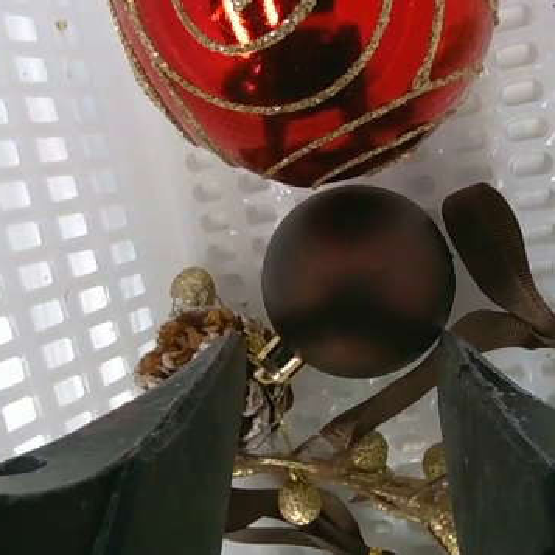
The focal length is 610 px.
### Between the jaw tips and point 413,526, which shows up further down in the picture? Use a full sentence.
Point 413,526 is further down in the picture.

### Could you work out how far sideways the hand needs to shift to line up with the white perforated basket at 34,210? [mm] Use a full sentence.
For the fingers to line up with the white perforated basket at 34,210, the hand should shift 80 millimeters to the left.

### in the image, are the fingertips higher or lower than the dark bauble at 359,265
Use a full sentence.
The fingertips are lower in the image.

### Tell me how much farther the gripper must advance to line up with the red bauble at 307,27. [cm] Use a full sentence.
The fingertips would draw even with the red bauble at 307,27 after a forward move of 1.8 centimeters.

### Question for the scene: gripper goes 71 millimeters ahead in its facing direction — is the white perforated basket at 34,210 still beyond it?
no

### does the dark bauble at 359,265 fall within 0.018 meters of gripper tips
no

